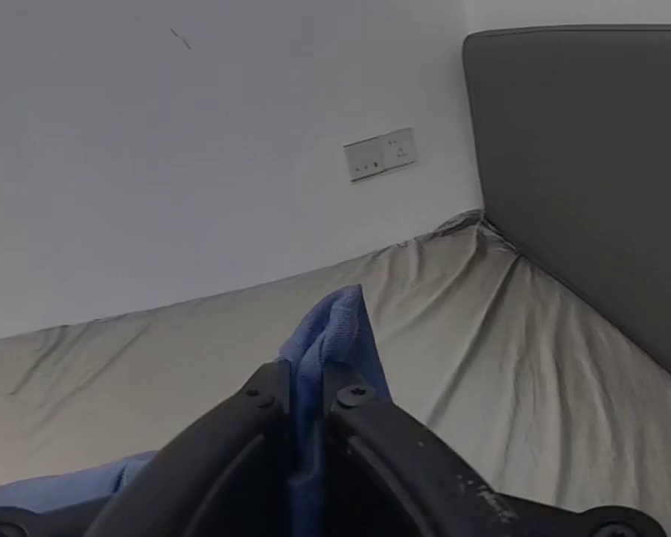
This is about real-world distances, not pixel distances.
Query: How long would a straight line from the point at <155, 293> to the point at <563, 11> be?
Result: 1140 mm
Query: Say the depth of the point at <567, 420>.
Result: 559 mm
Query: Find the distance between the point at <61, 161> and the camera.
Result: 871 mm
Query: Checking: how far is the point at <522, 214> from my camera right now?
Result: 882 mm
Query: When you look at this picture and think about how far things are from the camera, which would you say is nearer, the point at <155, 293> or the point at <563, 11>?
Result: the point at <563, 11>
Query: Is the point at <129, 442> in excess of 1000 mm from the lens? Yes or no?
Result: no
